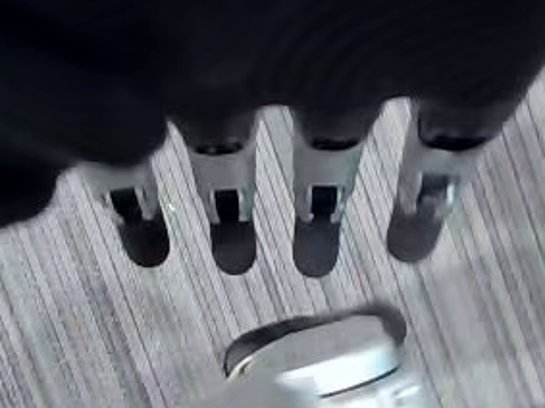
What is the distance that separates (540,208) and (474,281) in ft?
0.274

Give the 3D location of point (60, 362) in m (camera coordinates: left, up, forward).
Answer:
(0.210, -0.155, 0.570)

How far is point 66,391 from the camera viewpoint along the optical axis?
1.868 feet

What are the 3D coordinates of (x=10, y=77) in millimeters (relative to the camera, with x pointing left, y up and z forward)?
(21, 10, 49)

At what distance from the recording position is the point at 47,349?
571mm

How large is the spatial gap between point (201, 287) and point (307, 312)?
0.104m

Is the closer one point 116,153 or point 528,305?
point 116,153

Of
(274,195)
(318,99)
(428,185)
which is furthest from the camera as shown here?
(274,195)

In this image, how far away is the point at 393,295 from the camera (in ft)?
1.900

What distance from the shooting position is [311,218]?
0.167 meters

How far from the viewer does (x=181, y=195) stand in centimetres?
57.2

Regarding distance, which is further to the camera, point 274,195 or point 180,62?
point 274,195

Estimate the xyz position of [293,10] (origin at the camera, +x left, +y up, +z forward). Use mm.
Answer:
(-2, 16, 56)

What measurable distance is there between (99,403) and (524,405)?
409 millimetres

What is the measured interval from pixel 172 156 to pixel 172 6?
52.9 cm

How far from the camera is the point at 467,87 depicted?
0.071 metres

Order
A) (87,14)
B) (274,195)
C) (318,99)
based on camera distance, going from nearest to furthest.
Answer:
1. (87,14)
2. (318,99)
3. (274,195)

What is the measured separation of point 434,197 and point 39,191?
0.297 feet

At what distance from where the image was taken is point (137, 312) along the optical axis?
0.571m

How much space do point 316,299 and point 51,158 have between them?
52.4 centimetres

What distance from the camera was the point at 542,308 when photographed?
22.46 inches

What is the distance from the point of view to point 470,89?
0.072 metres
